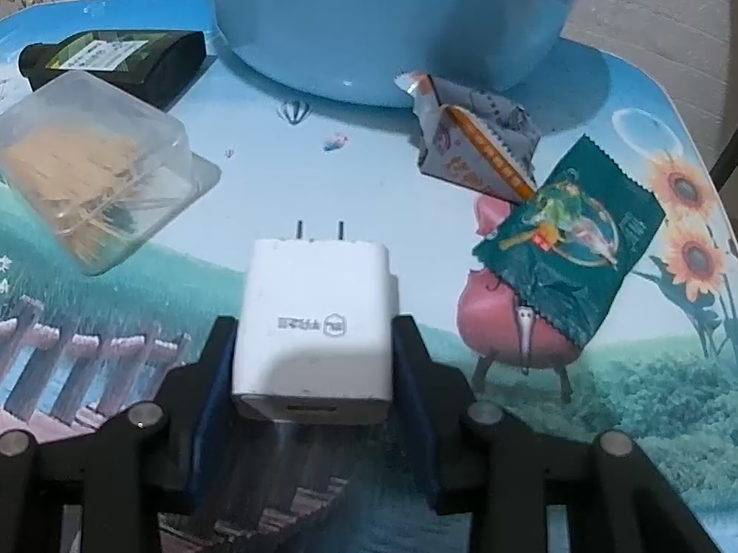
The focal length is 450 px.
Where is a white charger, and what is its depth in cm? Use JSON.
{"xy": [313, 359], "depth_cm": 9.9}
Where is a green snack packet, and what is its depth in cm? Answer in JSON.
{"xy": [568, 246], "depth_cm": 13.8}
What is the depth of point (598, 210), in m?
0.149
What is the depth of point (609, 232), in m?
0.143
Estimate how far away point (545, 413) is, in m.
0.110
